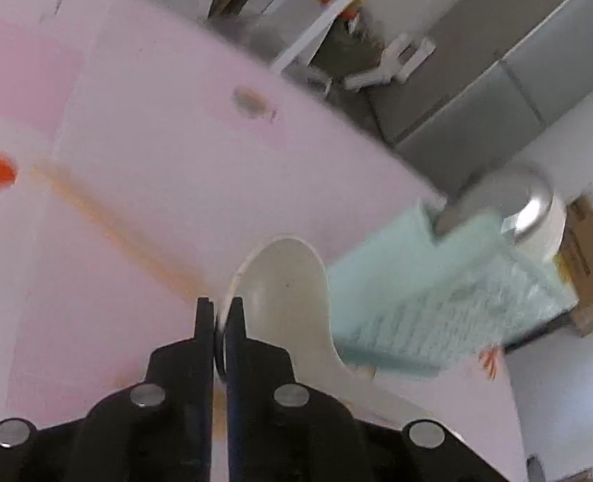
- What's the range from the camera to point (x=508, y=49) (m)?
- Estimated at 1.717m.
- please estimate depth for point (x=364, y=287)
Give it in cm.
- 25.6cm or so.
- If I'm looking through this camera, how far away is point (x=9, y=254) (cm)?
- About 16.0cm from the camera.
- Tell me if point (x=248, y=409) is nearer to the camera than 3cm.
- no
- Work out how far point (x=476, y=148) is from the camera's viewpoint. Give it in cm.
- The camera is 216.8cm from point (x=476, y=148).
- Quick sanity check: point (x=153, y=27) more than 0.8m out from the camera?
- no
